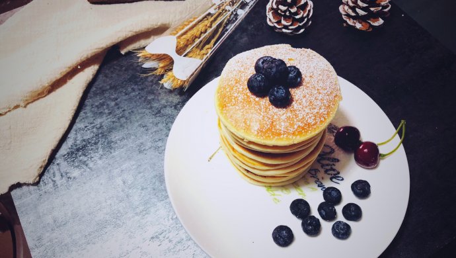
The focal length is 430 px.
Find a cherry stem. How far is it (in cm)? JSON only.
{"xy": [400, 142], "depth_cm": 29.7}
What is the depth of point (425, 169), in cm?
31.1
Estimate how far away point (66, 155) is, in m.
0.337
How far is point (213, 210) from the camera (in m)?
0.291
